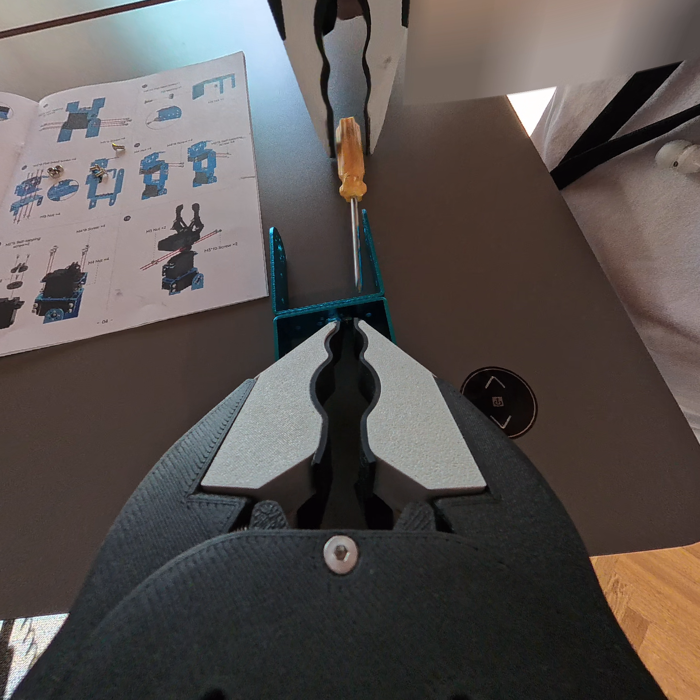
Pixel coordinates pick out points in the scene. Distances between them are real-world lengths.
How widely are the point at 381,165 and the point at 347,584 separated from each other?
0.774 ft

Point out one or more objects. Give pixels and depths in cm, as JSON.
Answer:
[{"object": "open instruction booklet", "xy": [132, 189], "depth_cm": 22.7}, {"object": "round black control button", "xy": [498, 401], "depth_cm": 14.2}, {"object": "dark table", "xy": [492, 265], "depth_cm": 17.0}, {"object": "blue metal U-bracket", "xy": [303, 327], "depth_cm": 15.4}]

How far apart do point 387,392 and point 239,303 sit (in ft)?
0.412

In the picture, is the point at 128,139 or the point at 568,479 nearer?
the point at 568,479

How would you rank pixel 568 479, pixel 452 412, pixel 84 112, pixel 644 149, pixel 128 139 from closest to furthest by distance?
pixel 452 412
pixel 568 479
pixel 644 149
pixel 128 139
pixel 84 112

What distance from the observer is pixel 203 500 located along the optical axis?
0.205ft

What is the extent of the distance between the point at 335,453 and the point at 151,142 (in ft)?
0.973

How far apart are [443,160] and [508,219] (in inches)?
2.61

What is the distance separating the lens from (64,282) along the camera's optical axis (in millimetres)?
198

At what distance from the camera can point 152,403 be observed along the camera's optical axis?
160 mm

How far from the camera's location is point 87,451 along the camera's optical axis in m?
0.153

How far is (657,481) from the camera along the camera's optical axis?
123 mm

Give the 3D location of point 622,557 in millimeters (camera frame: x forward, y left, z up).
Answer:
(1033, -959, -732)

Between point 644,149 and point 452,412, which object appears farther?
point 644,149

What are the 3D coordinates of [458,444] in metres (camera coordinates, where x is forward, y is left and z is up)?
(0.074, -0.027, -0.024)

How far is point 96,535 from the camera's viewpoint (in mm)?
137

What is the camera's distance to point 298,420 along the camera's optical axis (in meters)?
0.081

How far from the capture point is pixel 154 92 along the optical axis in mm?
276
